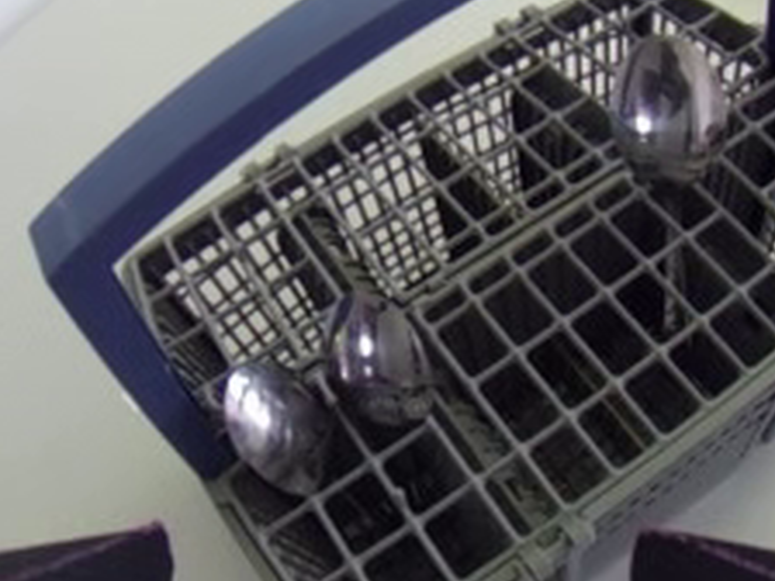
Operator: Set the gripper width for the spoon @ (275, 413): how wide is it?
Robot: 3.1 centimetres
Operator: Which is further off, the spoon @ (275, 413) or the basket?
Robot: The basket
